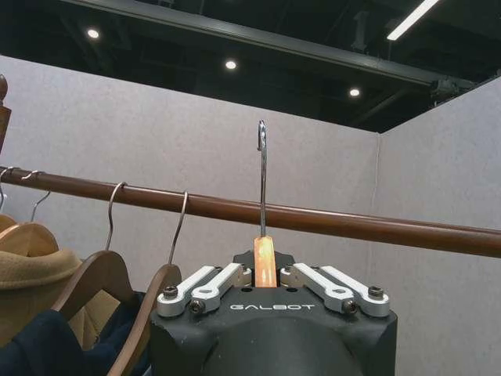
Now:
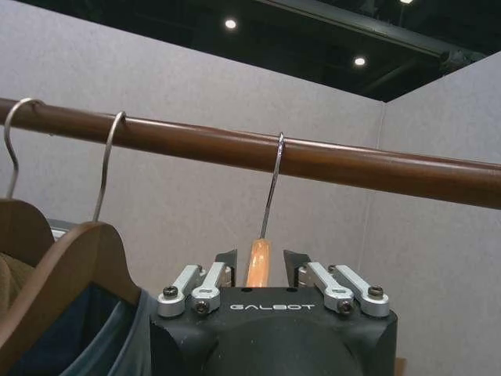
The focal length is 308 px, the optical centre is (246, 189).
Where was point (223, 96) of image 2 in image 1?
[229, 136]
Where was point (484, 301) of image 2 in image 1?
[488, 319]
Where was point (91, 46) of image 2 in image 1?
[109, 98]
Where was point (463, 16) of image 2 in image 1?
[447, 48]
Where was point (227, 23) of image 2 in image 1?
[227, 64]
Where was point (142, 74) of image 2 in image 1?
[154, 121]
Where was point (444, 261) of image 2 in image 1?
[447, 282]
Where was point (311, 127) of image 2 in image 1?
[313, 160]
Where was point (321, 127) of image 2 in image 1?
[322, 159]
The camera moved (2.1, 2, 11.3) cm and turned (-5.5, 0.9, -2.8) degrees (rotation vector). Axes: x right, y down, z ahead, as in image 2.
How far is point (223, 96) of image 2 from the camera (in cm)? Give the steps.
Match in image 1: (229, 136)
Lens distortion: small
Without the rotation = (229, 136) rotated by (5.5, -0.9, 2.8) degrees = (227, 104)
Shift in y = 104 - 96 = 8 px, too small to triangulate
Depth by eye ≈ 185.6 cm
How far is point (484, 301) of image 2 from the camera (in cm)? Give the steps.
Match in image 1: (488, 319)
Lens distortion: small
Without the rotation = (488, 319) rotated by (5.5, -0.9, 2.8) degrees = (466, 295)
Shift in x = 466 - 484 = -18 px
Pixels from centre = 466 - 246 = 220 px
Depth = (focal length × move right - pixels from centre × move ahead) / shift = (308 × 2.1 - 220 × 11.3) / (-18) = (646.8 - 2486) / (-18) = -1839.2 / (-18) = 102.2 cm
